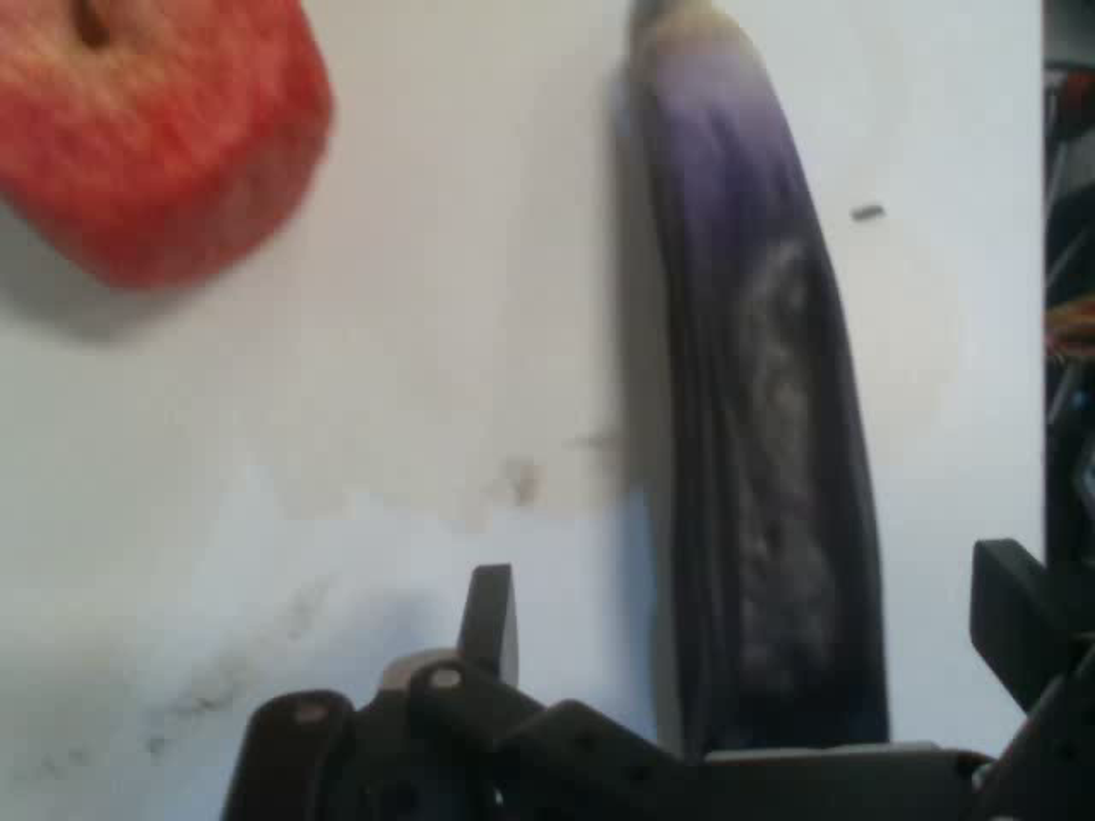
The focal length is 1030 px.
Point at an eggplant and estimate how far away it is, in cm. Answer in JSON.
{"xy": [777, 580], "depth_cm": 20.3}
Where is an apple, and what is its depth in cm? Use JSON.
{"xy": [165, 124], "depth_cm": 17.0}
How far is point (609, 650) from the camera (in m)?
0.231
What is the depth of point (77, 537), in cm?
21.9
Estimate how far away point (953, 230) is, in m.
0.251
